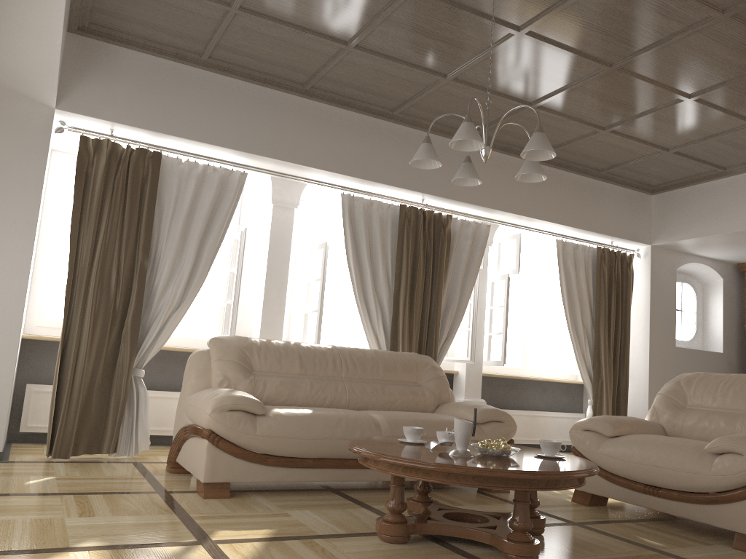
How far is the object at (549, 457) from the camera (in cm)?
309.6
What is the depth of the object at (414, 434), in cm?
326.3
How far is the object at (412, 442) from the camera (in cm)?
325.4
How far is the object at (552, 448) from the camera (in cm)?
309.6
